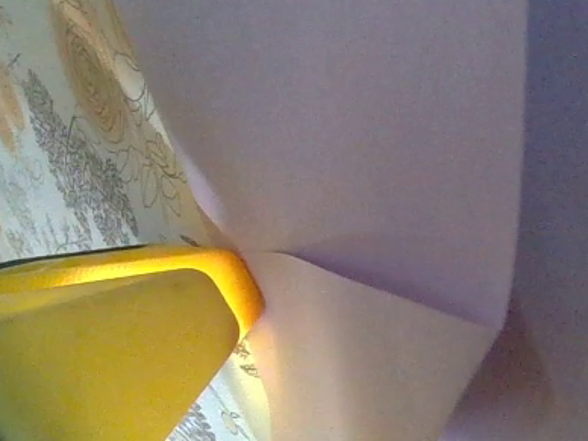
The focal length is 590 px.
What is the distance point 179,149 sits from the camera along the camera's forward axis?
12.8 cm

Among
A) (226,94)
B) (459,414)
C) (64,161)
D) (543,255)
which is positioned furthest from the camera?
(64,161)

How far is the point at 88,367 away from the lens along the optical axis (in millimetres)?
88

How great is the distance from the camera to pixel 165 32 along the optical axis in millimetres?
115

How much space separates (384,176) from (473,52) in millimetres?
23

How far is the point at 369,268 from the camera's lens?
0.294 feet

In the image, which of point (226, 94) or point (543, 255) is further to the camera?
point (226, 94)

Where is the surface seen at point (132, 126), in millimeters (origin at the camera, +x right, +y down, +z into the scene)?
(-38, -22, 147)

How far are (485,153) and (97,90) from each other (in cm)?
12.0

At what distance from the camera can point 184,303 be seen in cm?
9.8

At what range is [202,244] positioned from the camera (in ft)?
0.45

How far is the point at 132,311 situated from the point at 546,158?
0.213 ft

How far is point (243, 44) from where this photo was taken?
96mm

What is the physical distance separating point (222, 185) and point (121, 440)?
0.05m

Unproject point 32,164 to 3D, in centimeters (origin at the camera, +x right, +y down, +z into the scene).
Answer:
(-10.7, -2.3, 25.7)

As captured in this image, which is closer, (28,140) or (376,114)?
(376,114)

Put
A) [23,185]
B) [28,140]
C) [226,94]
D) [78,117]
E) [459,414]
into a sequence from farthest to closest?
[23,185]
[28,140]
[78,117]
[226,94]
[459,414]

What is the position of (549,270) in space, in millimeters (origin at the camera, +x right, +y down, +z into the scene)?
(27, 5, 61)

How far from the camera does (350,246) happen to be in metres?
0.09

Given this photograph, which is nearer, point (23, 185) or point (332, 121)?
point (332, 121)

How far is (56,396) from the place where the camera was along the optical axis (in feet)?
0.28

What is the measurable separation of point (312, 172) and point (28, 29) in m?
0.14

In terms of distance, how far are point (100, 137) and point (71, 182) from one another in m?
0.05
